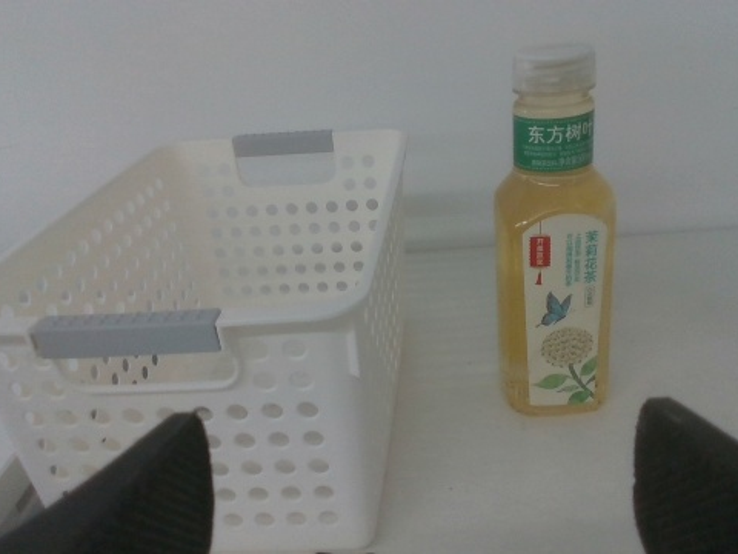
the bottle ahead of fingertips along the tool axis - 0.240 m
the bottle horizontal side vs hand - right
